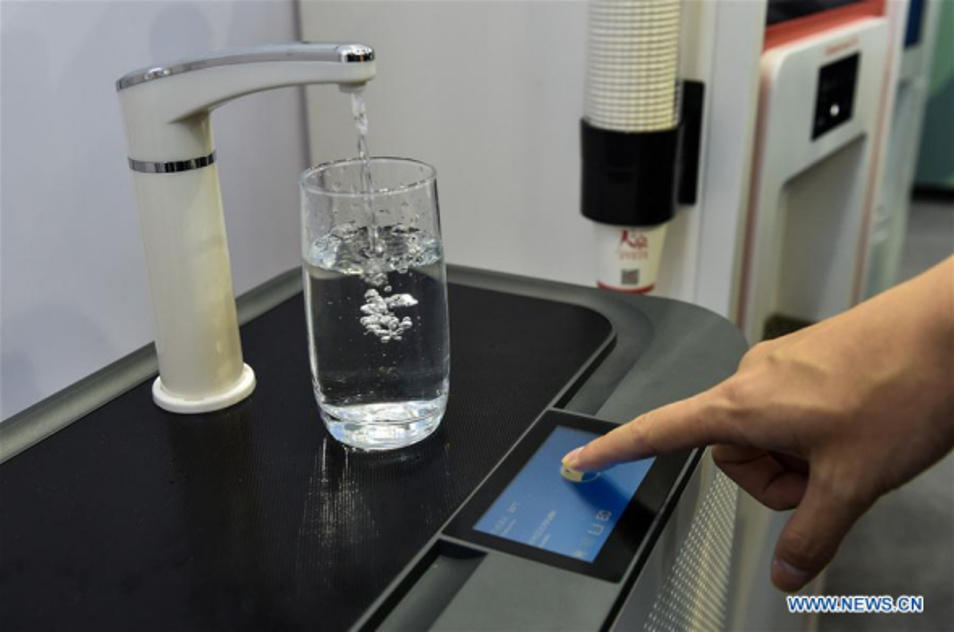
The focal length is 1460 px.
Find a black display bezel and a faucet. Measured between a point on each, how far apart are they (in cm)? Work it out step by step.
Black display bezel: at (623, 527), depth ~ 67.8 cm
Faucet: at (198, 204), depth ~ 75.8 cm
Difference in the image plane ~ 26.4 cm
Depth difference = 75.8 - 67.8 = 8.0 cm
Total distance = sqrt(difference in the image plane**2 + depth difference**2) = sqrt(26.4**2 + 8.0**2) = 27.6 cm
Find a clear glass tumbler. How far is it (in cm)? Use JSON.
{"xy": [375, 301], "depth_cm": 72.3}
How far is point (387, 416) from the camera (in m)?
0.743
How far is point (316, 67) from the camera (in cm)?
70.4
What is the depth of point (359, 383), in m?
0.734
